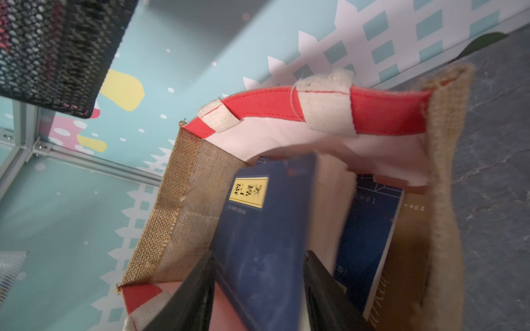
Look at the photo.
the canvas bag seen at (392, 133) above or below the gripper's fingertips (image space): above
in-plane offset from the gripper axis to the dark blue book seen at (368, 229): 94 mm to the right, 35 mm down
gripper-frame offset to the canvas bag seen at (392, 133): 72 mm to the right, 54 mm up, 36 mm forward
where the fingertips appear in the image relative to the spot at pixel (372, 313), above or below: above
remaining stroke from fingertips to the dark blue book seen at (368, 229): 59 mm
